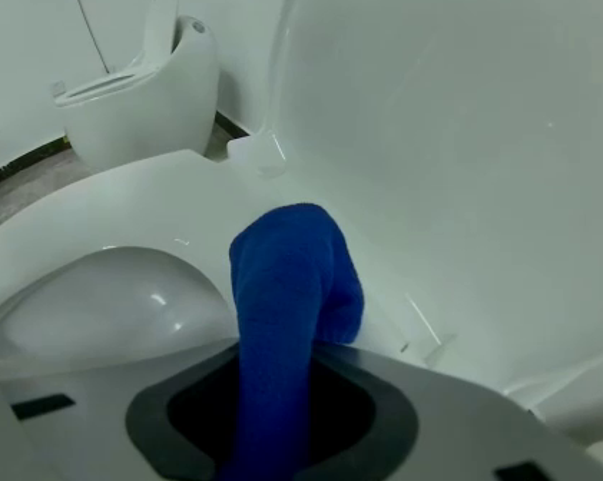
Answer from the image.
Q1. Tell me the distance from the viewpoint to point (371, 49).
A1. 12.1cm

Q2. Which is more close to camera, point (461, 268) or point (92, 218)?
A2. point (461, 268)

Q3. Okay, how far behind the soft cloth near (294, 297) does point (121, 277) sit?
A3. 7.9cm

